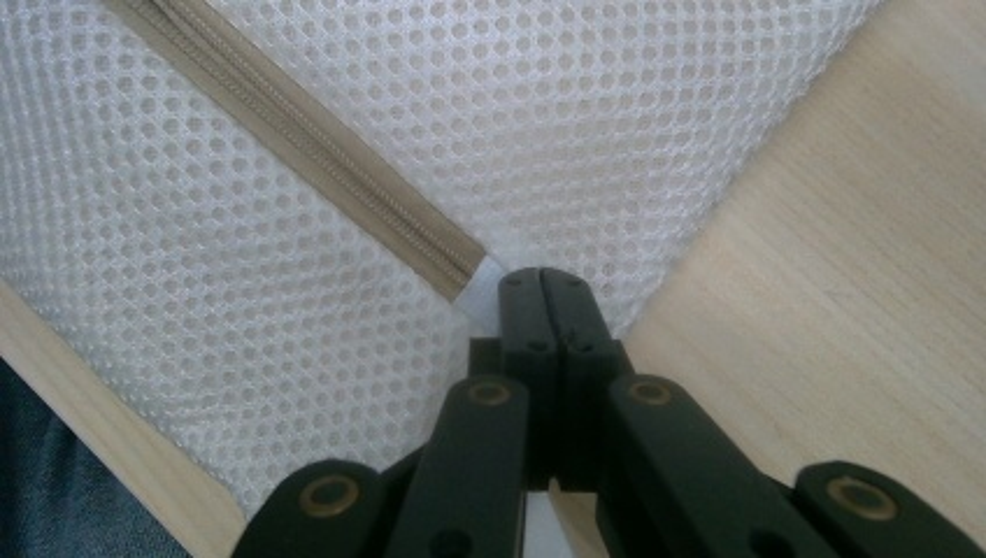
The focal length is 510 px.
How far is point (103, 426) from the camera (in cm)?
12.1
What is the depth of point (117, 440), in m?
0.121
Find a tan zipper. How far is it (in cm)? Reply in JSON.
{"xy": [326, 149], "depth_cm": 11.0}
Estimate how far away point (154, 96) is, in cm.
10.7
